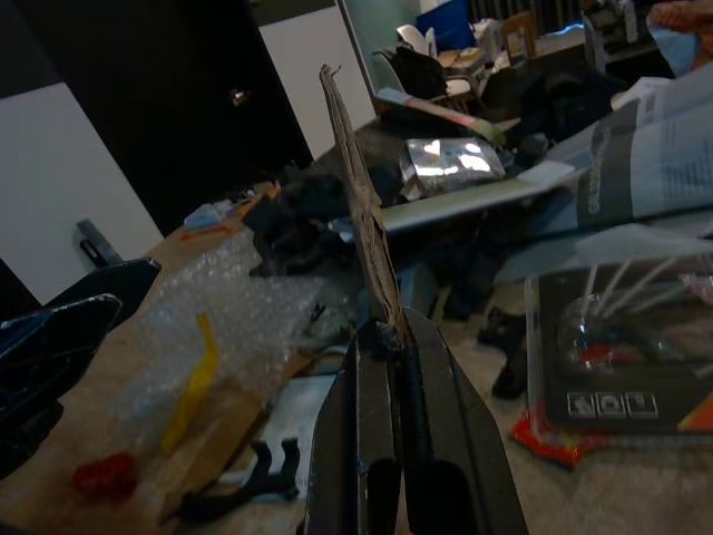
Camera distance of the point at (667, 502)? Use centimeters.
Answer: 16.6 centimeters
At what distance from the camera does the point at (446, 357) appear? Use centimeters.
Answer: 8.3 centimeters
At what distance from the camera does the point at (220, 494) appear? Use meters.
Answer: 0.249 meters
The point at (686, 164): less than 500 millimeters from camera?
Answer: Yes
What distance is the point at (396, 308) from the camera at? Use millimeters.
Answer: 92 millimeters
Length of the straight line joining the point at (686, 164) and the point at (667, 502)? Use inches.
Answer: 8.7 inches
